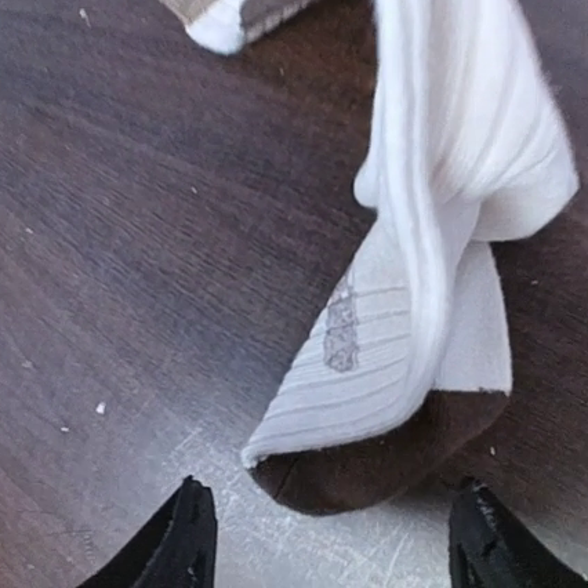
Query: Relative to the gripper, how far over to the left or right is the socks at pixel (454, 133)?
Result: 17 millimetres right
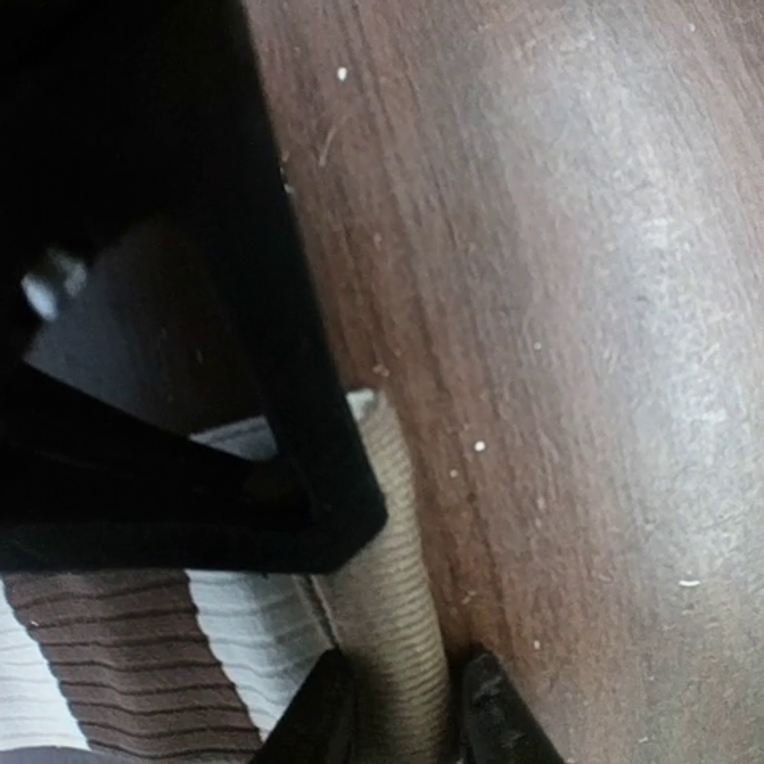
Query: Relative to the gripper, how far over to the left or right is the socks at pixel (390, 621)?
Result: 3 millimetres left
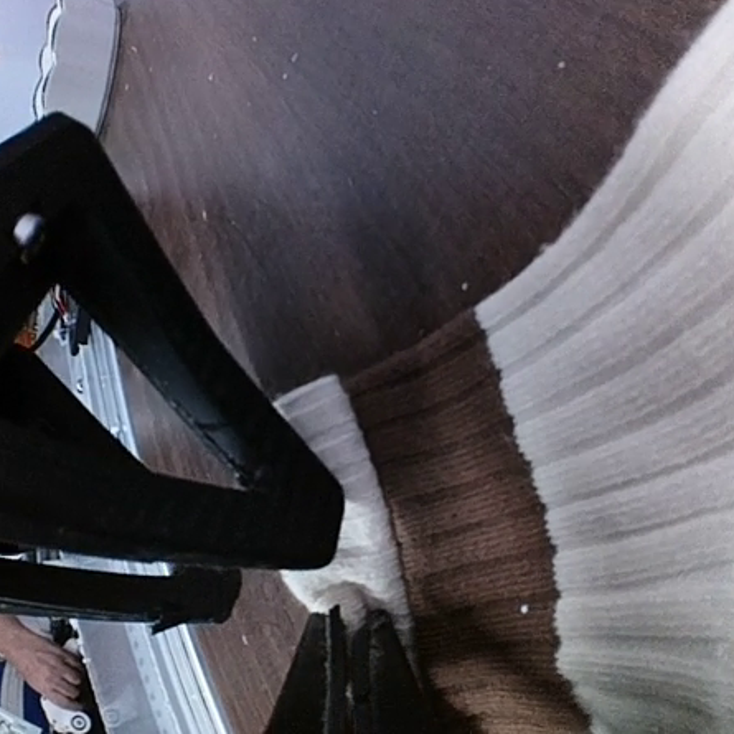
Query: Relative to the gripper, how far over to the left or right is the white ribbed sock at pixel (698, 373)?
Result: 38 millimetres right
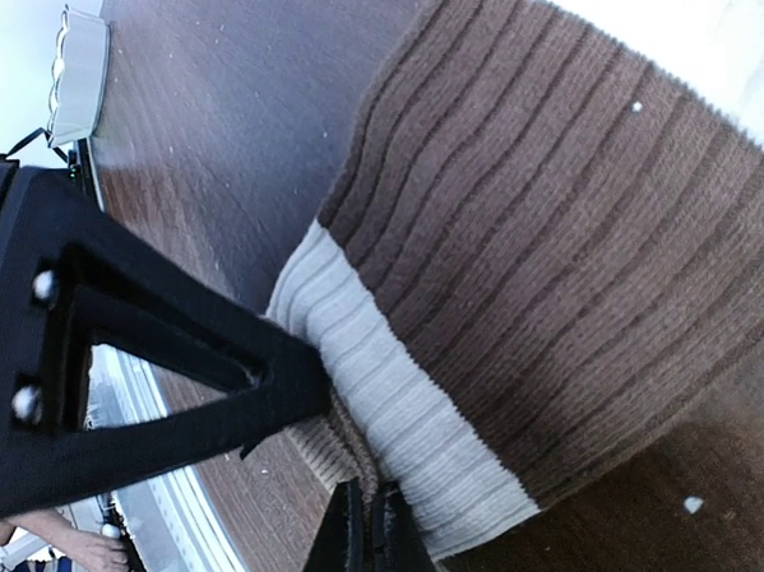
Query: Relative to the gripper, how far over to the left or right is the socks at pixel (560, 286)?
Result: 28 millimetres right
